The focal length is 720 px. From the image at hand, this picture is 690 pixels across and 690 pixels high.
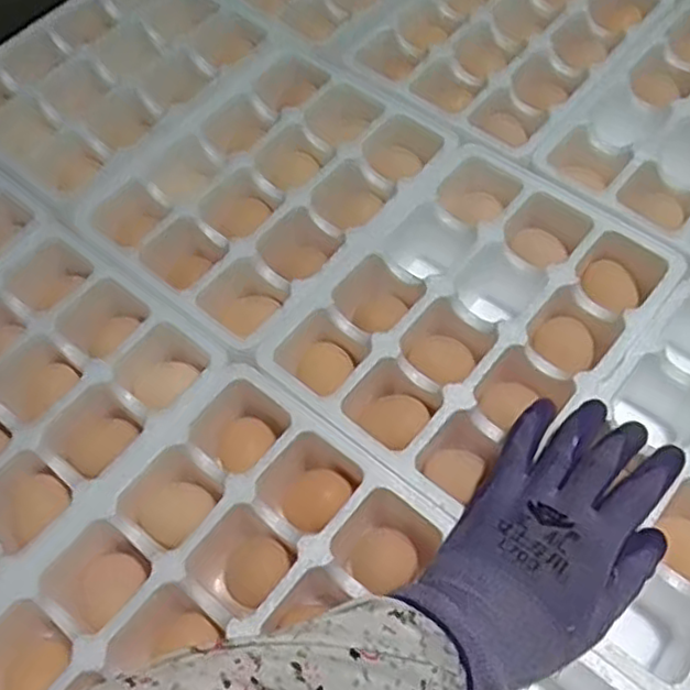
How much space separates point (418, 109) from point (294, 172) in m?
0.109

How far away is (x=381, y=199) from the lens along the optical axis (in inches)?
21.45

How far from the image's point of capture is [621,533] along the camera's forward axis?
367 millimetres

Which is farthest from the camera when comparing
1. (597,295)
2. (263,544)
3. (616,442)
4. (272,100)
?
(272,100)

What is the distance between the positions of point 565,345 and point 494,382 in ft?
0.190

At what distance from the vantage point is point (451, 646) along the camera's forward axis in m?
0.327

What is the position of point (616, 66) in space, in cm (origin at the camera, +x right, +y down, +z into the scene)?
(21.7, -22.2, 57.9)

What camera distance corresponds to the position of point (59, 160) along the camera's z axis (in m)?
0.568

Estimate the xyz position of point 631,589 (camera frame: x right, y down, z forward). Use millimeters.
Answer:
(144, 123, 362)

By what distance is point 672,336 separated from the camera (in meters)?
0.482

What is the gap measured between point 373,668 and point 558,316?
0.284 meters

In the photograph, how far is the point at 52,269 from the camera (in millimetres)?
518

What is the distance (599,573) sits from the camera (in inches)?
13.98

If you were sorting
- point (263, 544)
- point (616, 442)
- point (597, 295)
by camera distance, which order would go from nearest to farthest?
point (616, 442) < point (263, 544) < point (597, 295)

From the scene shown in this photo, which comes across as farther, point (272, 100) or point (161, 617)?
point (272, 100)

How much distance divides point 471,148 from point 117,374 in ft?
1.005

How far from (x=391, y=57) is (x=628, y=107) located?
0.196 metres

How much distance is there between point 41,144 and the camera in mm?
571

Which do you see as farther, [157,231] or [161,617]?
[157,231]

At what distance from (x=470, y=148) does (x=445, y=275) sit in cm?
11.7

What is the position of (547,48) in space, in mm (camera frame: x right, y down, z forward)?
(168, -246, 604)

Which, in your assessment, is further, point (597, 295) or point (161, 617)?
point (597, 295)

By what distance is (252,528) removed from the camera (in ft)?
1.472
